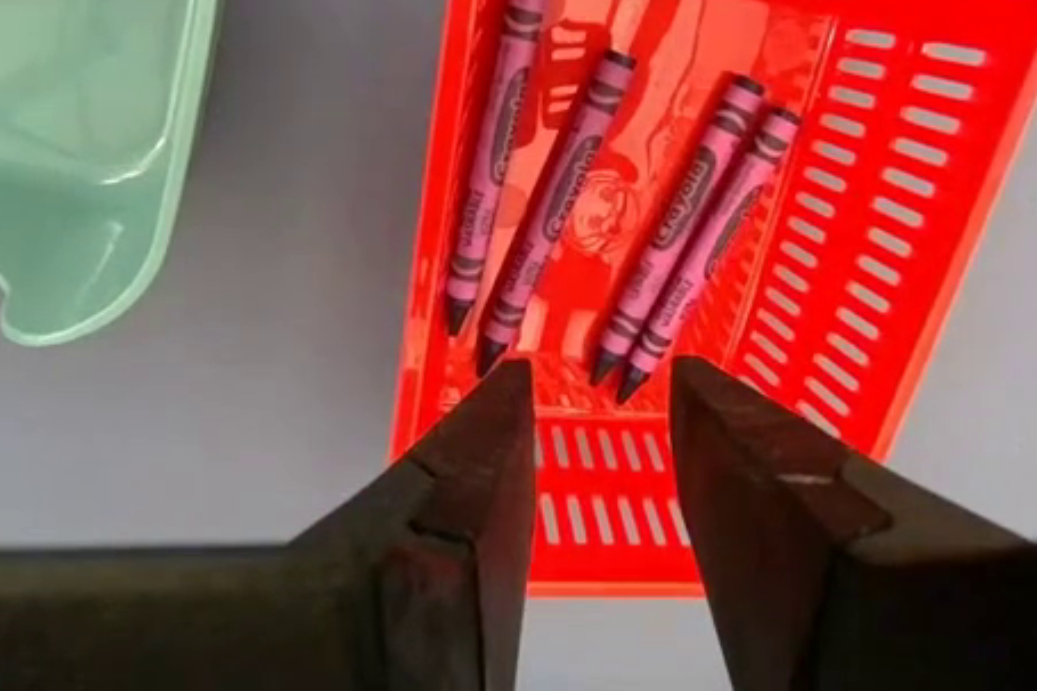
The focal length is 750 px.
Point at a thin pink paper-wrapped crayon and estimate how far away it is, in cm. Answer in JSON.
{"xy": [593, 117], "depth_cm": 17.7}
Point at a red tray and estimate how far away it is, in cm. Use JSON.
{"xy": [892, 14], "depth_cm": 16.5}
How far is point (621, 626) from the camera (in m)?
0.26
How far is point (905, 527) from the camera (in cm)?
6.1
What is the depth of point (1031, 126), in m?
0.21
